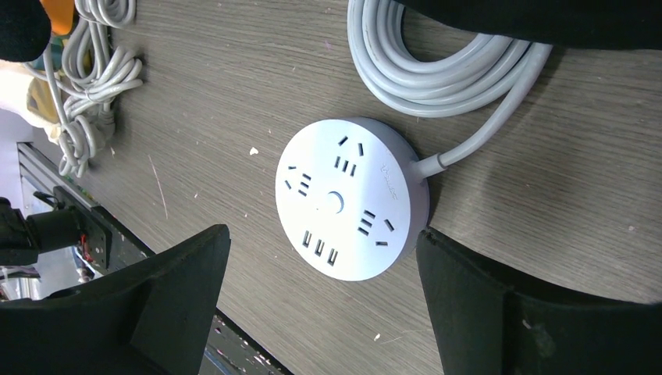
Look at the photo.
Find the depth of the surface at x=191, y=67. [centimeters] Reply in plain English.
33.0 centimeters.

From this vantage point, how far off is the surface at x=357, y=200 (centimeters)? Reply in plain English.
I'd say 21.1 centimeters.

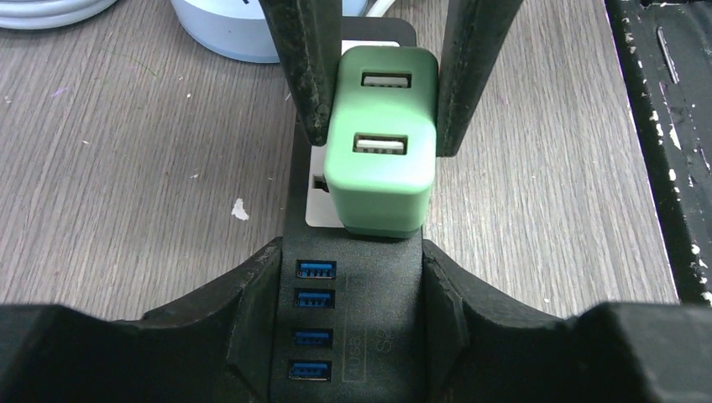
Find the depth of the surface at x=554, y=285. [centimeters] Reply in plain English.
15.3 centimeters.

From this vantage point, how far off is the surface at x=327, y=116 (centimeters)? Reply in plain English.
I'd say 8.9 centimeters.

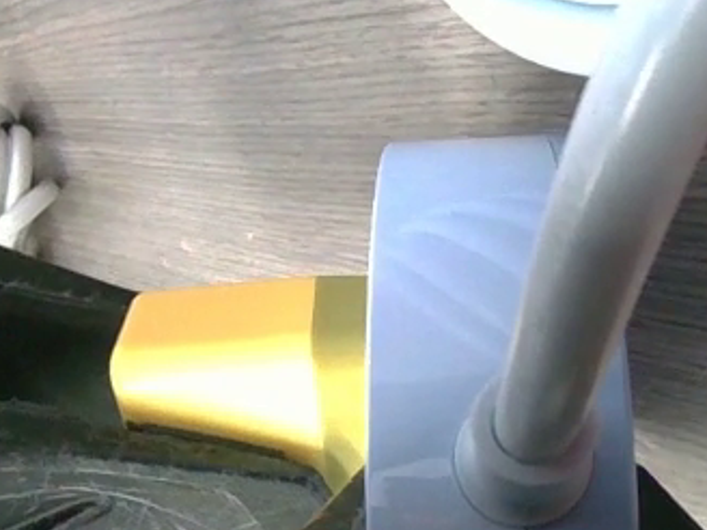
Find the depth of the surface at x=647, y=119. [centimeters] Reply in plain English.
6.3 centimeters.

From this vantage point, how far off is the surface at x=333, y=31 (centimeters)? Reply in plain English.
I'd say 20.6 centimeters.

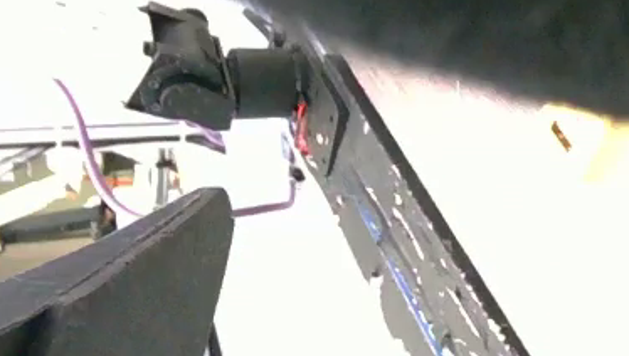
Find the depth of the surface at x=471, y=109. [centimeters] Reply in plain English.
39.4 centimeters.

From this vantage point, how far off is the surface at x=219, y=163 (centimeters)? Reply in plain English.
I'd say 105.6 centimeters.

